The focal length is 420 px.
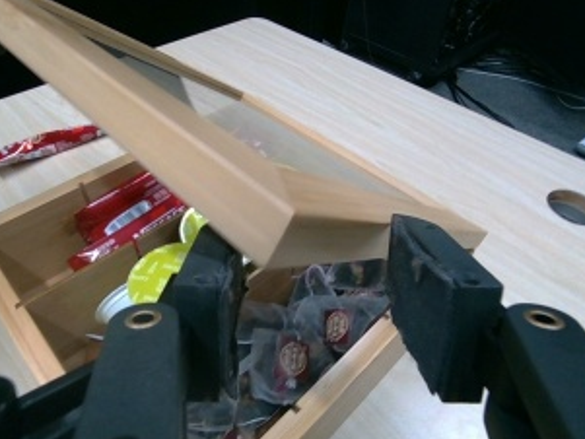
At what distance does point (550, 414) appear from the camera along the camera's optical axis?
51 millimetres

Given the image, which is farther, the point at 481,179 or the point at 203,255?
the point at 481,179

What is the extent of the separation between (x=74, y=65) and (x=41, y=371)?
15.0cm

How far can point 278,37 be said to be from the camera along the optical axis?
0.646 meters

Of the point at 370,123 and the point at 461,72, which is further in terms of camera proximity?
the point at 461,72

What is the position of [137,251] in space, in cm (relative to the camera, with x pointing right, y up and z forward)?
(-9.7, -2.0, 26.1)

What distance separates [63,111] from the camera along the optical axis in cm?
48.1

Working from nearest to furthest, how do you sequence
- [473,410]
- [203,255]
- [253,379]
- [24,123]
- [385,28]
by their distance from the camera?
[203,255] → [253,379] → [473,410] → [24,123] → [385,28]

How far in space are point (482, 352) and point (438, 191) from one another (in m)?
0.364

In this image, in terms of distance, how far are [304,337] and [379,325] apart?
4.0 cm

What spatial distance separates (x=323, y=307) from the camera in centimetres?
24.3

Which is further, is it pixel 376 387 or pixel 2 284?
pixel 376 387

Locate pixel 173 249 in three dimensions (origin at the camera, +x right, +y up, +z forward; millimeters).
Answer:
(-69, -18, 245)

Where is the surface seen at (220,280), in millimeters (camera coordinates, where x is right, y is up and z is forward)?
(-13, -11, 73)

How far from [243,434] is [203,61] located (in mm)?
501

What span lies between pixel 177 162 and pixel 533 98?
6.975 feet

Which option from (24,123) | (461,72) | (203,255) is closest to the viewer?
(203,255)

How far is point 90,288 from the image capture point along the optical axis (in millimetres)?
246

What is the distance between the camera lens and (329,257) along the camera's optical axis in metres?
0.094

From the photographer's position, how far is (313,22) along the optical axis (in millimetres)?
1656

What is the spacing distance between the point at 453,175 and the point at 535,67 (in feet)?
6.462

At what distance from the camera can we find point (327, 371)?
215 millimetres

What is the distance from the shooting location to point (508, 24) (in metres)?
1.947
